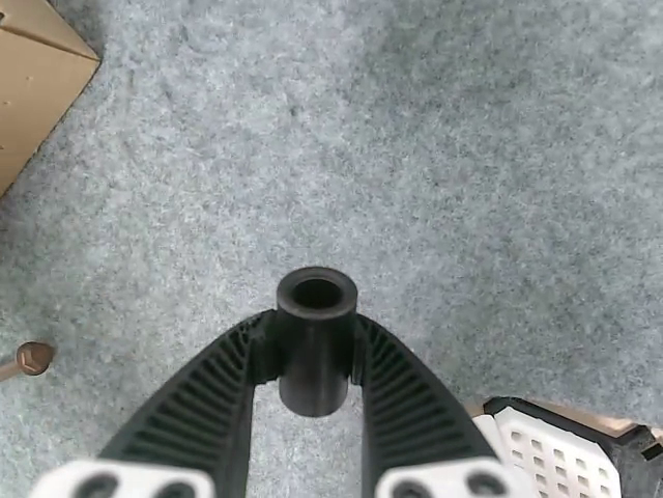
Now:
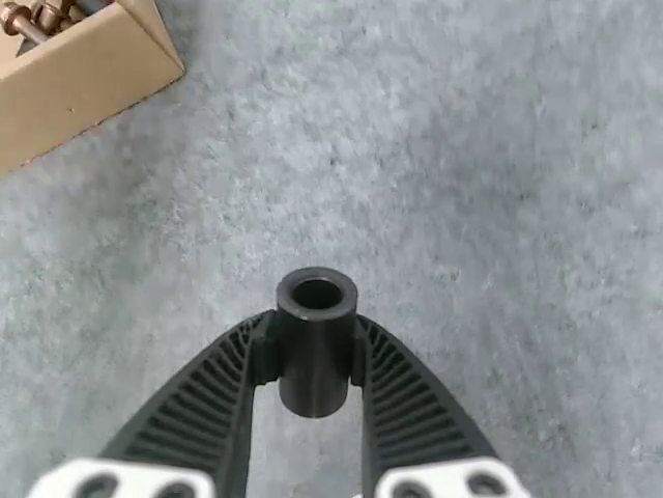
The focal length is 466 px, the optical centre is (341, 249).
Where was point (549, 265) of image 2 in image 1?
[560, 152]
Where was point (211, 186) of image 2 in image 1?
[179, 179]
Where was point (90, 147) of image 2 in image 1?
[41, 177]
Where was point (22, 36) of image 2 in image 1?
out of view
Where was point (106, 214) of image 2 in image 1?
[87, 241]
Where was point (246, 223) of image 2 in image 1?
[228, 207]
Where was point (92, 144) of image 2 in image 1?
[41, 173]
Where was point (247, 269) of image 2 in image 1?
[245, 253]
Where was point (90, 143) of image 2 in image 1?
[39, 173]
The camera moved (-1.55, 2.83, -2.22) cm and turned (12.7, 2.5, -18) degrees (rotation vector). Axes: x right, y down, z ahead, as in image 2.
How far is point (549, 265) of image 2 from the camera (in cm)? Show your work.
Same point in image 1: (560, 152)
Lens distortion: small
With the camera's turn undone = (560, 152) rotated by (-12.7, -2.5, 18) degrees = (538, 323)
Disparity in y = 323 - 265 = 58 px
Pixels from centre = 323 - 249 = 74 px
Depth = (focal length * move down - pixels from centre * move ahead) / disparity = (466 * 2.83 - 74 * (-2.22)) / 58 = (1318.78 - (-164.28)) / 58 = 1483.06 / 58 = 25.6 cm
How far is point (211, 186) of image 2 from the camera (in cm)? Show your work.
Same point in image 1: (179, 179)
Lens distortion: small
With the camera's turn undone = (179, 179) rotated by (-12.7, -2.5, 18) degrees = (173, 231)
Disparity in y = 231 - 186 = 45 px
Pixels from centre = 231 - 249 = -18 px
Depth = (focal length * move down - pixels from centre * move ahead) / disparity = (466 * 2.83 - (-18) * (-2.22)) / 45 = (1318.78 - 39.96) / 45 = 1278.82 / 45 = 28.4 cm
